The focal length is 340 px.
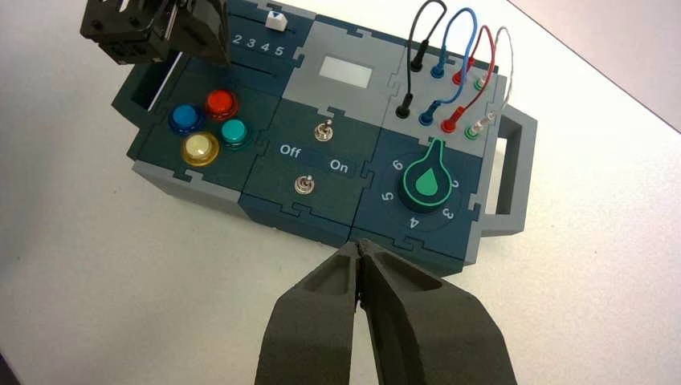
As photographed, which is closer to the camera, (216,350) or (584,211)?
(216,350)

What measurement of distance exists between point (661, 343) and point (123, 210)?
1.937ft

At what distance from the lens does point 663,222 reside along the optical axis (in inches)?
15.58

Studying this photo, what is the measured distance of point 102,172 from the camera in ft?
1.261

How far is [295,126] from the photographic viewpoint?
0.316m

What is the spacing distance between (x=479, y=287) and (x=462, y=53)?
302mm

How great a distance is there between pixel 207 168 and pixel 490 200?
0.305 metres

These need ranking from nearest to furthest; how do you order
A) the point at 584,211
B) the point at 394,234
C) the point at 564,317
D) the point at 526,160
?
the point at 394,234
the point at 526,160
the point at 564,317
the point at 584,211

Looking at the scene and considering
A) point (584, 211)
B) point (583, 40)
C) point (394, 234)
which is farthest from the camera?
point (583, 40)

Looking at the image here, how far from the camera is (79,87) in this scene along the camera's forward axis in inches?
16.38

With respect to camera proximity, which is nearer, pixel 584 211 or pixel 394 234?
pixel 394 234

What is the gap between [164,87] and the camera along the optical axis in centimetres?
32.2

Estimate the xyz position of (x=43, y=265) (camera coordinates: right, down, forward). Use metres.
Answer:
(-0.307, 0.078, 0.352)

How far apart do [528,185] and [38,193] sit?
0.509 metres

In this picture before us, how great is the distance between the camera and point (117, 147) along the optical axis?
0.394 m

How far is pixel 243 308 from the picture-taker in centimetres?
34.8

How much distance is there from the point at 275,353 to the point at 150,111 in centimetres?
31.0

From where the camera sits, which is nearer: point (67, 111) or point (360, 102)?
point (360, 102)

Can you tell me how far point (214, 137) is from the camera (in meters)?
0.307

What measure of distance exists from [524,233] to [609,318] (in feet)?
0.395

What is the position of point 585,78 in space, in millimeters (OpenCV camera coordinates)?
(331, -151, 453)

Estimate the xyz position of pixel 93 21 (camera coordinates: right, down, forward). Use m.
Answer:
(-0.147, -0.102, 0.203)

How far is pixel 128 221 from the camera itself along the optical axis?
369mm
